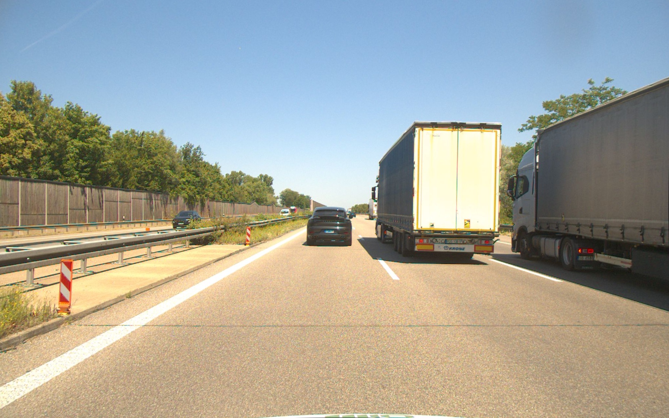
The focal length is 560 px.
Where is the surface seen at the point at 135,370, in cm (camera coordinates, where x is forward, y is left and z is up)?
(526, 191, -147)

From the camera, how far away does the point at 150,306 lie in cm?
862

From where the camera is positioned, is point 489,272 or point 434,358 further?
point 489,272

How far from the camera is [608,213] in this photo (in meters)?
13.3

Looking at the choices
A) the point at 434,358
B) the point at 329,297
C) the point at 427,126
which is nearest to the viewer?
the point at 434,358

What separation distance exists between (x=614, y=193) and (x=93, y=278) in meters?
11.4

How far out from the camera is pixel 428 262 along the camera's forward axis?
54.7 ft

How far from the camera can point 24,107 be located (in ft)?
163

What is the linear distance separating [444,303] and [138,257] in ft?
32.3

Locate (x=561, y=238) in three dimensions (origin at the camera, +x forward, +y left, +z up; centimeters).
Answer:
(1626, -640, -91)

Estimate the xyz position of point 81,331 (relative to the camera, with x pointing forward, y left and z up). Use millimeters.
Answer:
(6996, 3210, -1490)

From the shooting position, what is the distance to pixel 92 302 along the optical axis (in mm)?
8321

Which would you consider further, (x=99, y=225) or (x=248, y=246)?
(x=99, y=225)

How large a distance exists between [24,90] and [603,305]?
53178mm

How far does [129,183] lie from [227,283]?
62.9 metres

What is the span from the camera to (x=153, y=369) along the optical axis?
534 cm

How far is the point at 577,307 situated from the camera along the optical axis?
903 cm

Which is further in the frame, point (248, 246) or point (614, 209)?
point (248, 246)

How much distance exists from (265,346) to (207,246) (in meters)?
14.8

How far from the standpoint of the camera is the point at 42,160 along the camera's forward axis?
1972 inches

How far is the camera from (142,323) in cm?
736

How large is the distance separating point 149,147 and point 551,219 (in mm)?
66510

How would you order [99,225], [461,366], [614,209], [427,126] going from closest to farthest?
1. [461,366]
2. [614,209]
3. [427,126]
4. [99,225]
